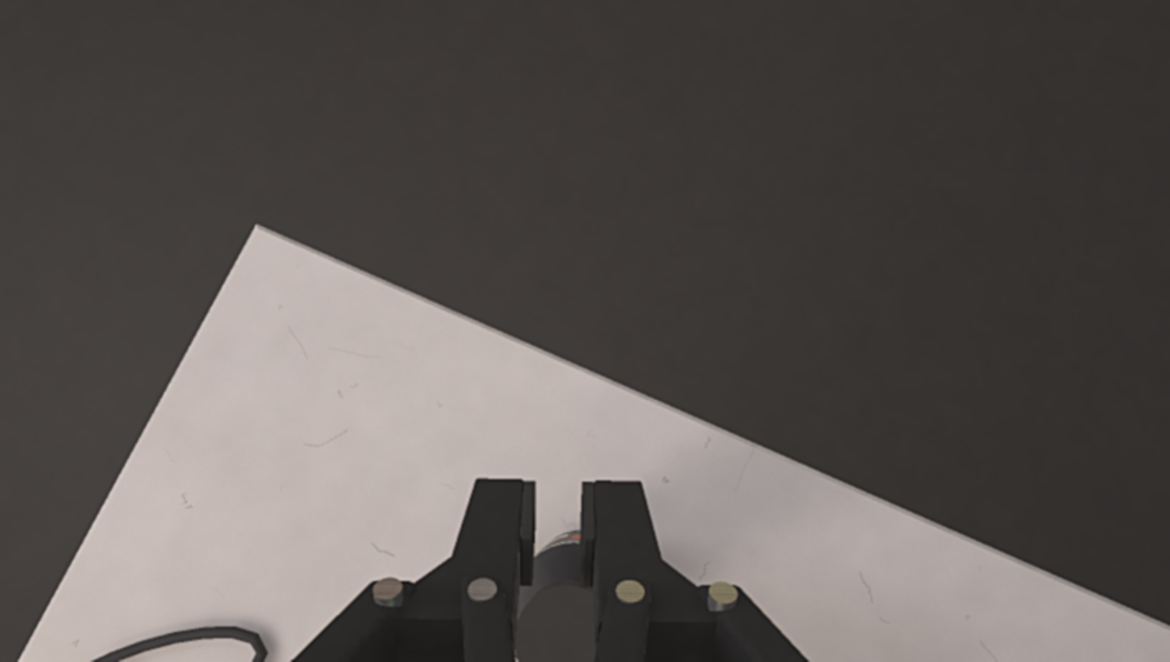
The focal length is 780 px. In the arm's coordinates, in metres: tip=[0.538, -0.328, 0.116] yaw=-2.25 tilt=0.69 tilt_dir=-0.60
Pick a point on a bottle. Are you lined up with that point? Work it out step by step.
Bottle: at (556, 607)
Spot straight below the gripper: (587, 492)
Gap right in the picture ≈ -0.005 m
Gap up in the picture ≈ -0.031 m
Picture right, in the arm's axes = (cos(yaw), sin(yaw)) = (cos(-2.25), sin(-2.25)) = (-0.628, -0.778)
Picture up, in the arm's axes = (-sin(yaw), cos(yaw)) = (0.778, -0.628)
Move = gap right × picture right + gap up × picture up = -0.005 × (-0.628, -0.778) + (-0.031) × (0.778, -0.628) = (-0.021, 0.023) m
Goal = tip + move = (0.538, -0.328) + (-0.021, 0.023) = (0.517, -0.305) m
Distance to move = √((-0.021)² + 0.023²) = 0.031 m
Lined up (within 0.02 m)? 0.031 ≥ 0.02, so no
